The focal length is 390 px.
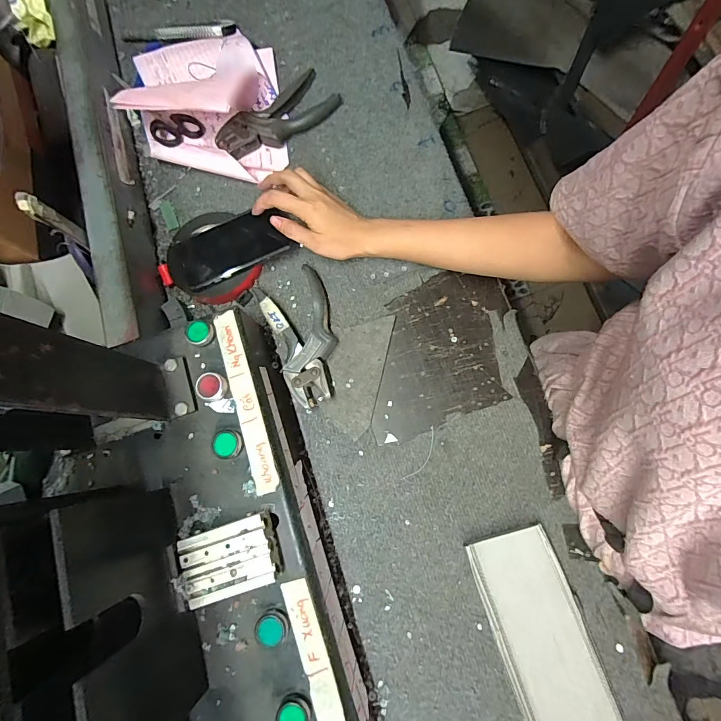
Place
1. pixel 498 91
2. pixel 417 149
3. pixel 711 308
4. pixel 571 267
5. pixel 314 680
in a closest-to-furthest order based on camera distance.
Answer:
pixel 711 308 → pixel 314 680 → pixel 571 267 → pixel 417 149 → pixel 498 91

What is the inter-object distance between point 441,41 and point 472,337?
176.4 cm

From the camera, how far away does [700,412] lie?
0.196 metres

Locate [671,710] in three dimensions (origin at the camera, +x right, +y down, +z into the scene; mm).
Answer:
(294, 331, 368)

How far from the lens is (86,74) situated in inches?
19.72

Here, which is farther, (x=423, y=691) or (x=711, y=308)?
(x=423, y=691)

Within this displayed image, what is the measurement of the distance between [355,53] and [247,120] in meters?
0.193

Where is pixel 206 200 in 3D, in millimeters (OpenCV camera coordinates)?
(-214, -223, 541)

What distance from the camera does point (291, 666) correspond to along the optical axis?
1.138 feet

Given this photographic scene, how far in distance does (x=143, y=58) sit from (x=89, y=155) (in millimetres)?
189

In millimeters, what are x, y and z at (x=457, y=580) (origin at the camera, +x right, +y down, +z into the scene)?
(104, 236, 419)

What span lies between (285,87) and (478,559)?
0.673 metres

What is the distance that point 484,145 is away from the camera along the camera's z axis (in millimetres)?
1552

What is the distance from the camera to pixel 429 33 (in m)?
1.642

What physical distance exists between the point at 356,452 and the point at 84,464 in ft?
0.934

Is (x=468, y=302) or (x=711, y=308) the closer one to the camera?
(x=711, y=308)

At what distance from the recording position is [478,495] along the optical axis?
43.4cm

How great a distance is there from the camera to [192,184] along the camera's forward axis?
547mm

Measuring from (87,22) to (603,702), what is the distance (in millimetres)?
1006

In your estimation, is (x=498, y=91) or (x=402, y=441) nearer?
(x=402, y=441)

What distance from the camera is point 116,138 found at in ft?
1.702

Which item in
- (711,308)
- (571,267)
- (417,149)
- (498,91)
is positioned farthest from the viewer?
(498,91)

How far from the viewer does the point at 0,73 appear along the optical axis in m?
0.488
